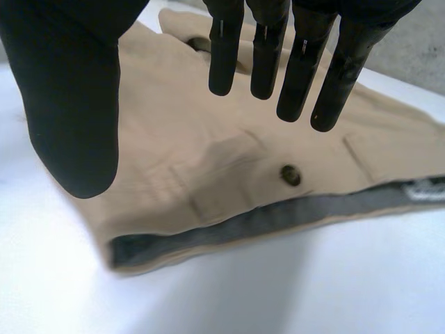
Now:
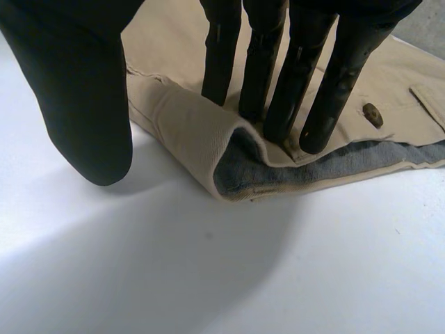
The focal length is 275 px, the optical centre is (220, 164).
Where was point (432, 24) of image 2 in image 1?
[383, 50]
